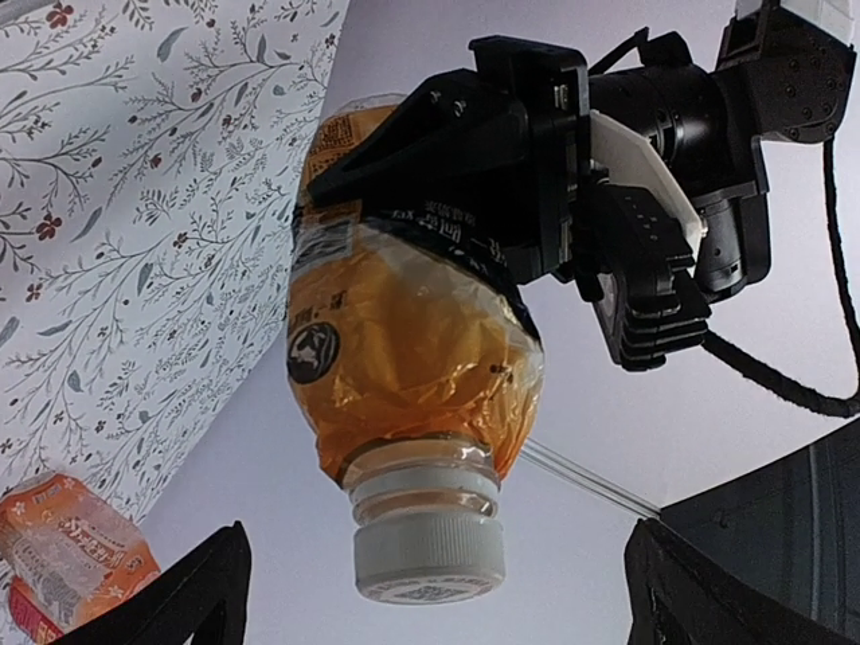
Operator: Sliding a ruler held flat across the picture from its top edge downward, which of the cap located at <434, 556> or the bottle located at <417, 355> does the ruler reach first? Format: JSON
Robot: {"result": "the bottle"}
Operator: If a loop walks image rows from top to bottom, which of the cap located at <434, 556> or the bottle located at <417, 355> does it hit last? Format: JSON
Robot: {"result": "the cap"}
